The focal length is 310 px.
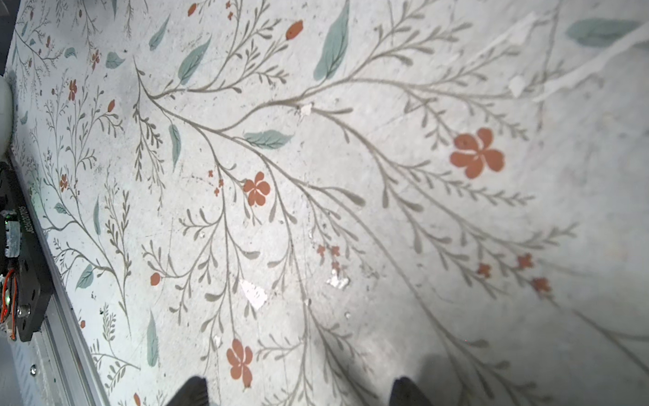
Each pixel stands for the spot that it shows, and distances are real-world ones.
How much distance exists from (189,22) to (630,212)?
20.6 cm

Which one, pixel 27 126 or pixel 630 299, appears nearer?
pixel 630 299

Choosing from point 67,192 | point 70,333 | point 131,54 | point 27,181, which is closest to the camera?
point 131,54

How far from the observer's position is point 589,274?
82mm

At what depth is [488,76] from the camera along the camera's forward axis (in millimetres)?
98

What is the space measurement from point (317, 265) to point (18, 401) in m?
0.37

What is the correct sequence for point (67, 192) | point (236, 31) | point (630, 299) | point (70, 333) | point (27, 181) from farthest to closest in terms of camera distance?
point (27, 181)
point (67, 192)
point (70, 333)
point (236, 31)
point (630, 299)

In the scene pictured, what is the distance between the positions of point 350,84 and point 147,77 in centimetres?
15.2

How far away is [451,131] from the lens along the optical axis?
0.333 feet

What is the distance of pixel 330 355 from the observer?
115 millimetres

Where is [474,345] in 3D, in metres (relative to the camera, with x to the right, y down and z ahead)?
(0.043, 0.039, 0.093)

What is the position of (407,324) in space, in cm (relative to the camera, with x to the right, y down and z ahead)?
(2.6, 3.7, 10.3)

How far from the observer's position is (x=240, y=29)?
0.15 m

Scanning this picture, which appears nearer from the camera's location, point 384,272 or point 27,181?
point 384,272

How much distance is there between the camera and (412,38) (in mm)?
111

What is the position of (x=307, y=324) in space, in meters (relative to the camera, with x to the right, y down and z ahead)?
(-0.007, 0.045, 0.121)

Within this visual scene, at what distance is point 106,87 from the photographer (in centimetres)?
22.9

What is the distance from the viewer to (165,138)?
0.18 m

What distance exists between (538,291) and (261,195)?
103mm

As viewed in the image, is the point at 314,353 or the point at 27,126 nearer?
the point at 314,353

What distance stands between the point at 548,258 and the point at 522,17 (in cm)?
6.3

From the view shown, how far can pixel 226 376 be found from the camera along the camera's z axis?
0.462ft
